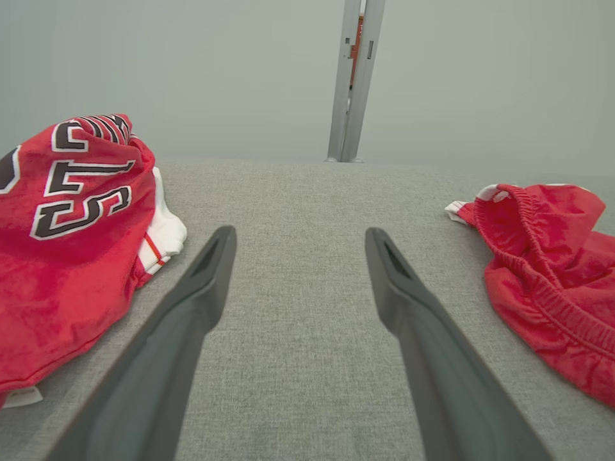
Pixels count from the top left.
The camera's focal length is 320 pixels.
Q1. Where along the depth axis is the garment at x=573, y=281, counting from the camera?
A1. Roughly 0.230 m.

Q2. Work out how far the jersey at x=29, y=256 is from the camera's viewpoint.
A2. Roughly 0.183 m.

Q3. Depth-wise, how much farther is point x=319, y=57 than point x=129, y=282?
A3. Roughly 0.419 m.

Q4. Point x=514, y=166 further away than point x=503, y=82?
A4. Yep.

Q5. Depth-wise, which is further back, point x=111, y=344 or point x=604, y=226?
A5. Point x=604, y=226.

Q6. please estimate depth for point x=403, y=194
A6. Roughly 0.362 m.

